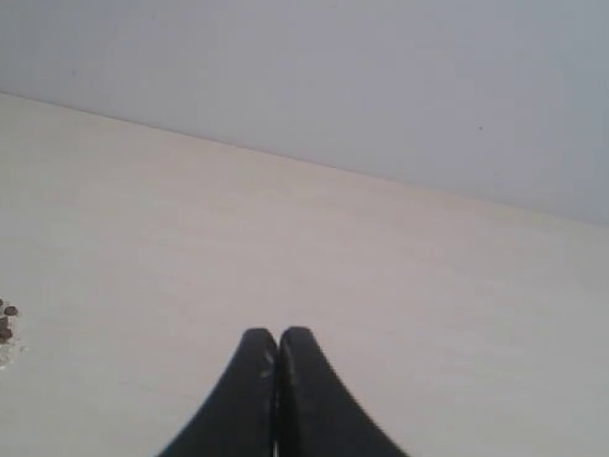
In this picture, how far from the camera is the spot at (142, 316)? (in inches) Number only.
16.5

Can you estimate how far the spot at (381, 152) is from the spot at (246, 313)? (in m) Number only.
0.298

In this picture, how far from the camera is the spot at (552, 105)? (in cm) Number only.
60.6

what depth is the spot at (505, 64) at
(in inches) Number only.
23.4

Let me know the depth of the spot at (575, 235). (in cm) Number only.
63.9

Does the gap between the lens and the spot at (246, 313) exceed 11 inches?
yes

